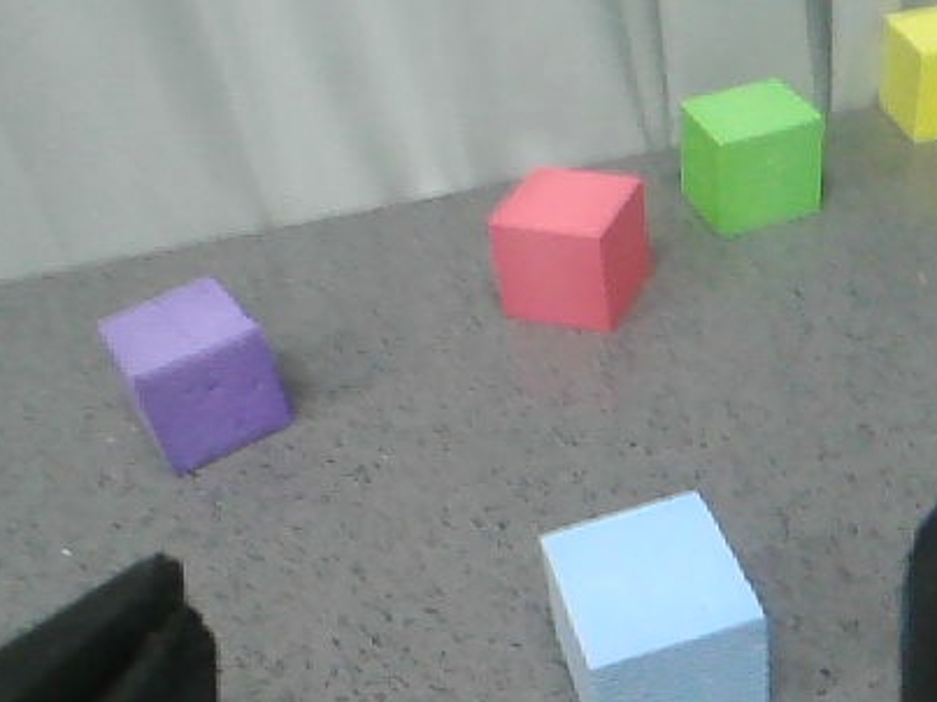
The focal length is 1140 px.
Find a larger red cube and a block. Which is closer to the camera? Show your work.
Larger red cube: pixel (573, 259), depth ≈ 55.6 cm
Block: pixel (661, 626), depth ≈ 36.1 cm
Depths: 36.1 < 55.6
Answer: block
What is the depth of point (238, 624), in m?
0.458
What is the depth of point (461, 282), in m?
0.632
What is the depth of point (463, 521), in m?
0.488
